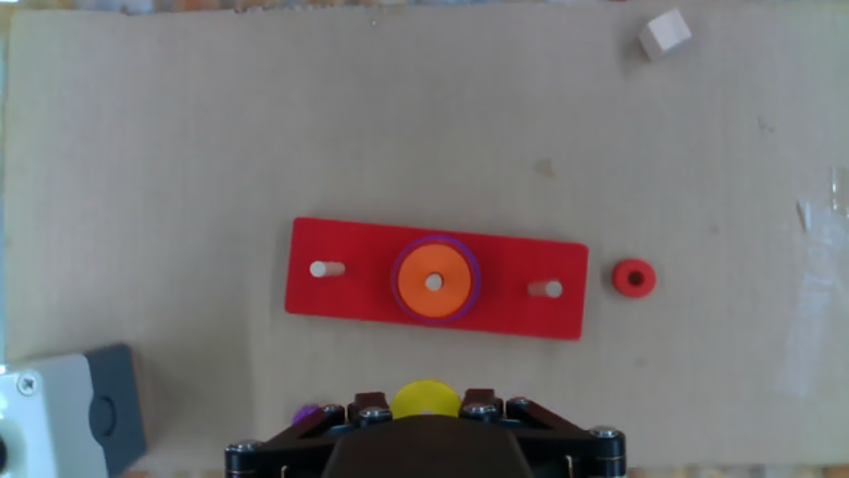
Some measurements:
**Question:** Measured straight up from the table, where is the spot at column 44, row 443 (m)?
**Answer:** It's 0.083m up.

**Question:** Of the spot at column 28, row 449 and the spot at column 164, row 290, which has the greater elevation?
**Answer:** It's the spot at column 28, row 449.

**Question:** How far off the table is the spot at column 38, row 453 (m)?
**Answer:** Its height is 0.083m.

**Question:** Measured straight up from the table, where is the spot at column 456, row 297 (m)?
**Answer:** It's 0.041m up.

